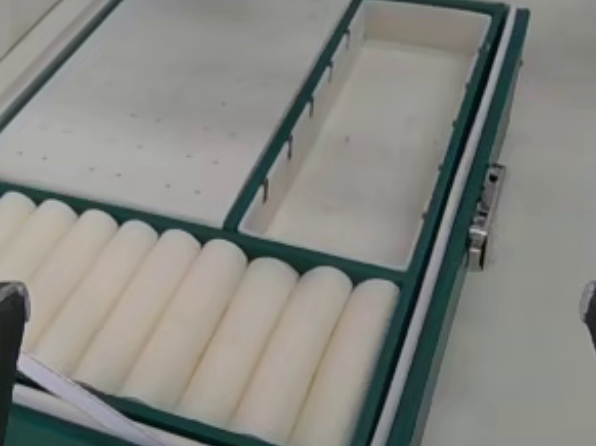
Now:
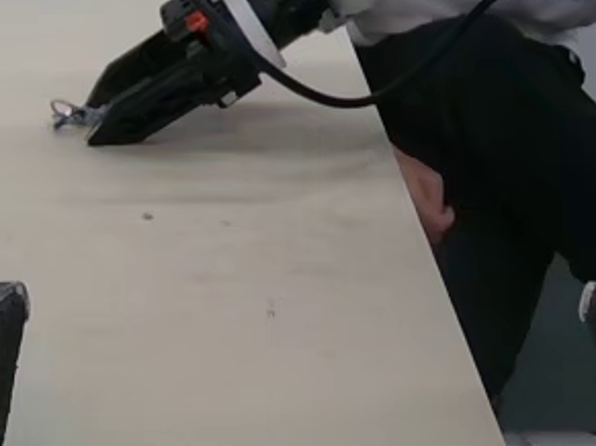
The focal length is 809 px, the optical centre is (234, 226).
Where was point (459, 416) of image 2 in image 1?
out of view
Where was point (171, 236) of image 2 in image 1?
out of view
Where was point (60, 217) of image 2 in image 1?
[539, 0]
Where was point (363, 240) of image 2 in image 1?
out of view
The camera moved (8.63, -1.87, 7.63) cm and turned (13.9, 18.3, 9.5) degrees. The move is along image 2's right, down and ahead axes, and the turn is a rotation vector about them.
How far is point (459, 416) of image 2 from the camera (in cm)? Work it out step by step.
Same point in image 1: out of view, so can't triangulate
Depth by eye ≈ 26.8 cm
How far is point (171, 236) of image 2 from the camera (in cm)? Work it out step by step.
Same point in image 1: out of view, so can't triangulate
Depth by eye ≈ 36.5 cm
